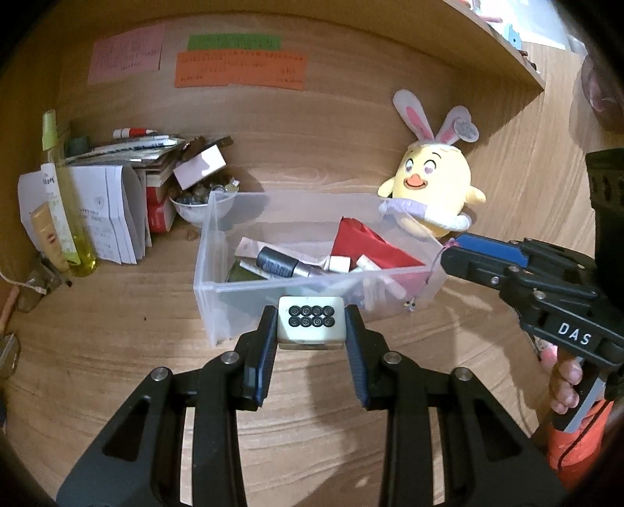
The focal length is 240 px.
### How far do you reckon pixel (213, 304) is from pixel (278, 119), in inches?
12.4 inches

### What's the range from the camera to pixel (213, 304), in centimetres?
16.3 centimetres

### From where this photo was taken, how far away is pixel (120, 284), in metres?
0.222 metres

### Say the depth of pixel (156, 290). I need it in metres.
0.230 metres

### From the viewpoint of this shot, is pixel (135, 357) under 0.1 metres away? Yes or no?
no

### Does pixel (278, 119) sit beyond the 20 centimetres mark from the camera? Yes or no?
yes

